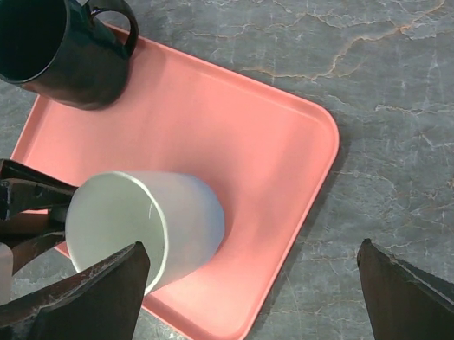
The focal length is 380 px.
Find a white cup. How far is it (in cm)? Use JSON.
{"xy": [175, 203], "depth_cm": 25.6}
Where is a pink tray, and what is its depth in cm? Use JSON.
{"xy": [197, 121], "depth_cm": 34.2}
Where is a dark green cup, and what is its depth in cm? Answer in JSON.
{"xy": [29, 54], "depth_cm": 34.0}
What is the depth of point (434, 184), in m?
0.28
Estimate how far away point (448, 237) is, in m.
0.28
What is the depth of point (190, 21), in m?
0.35
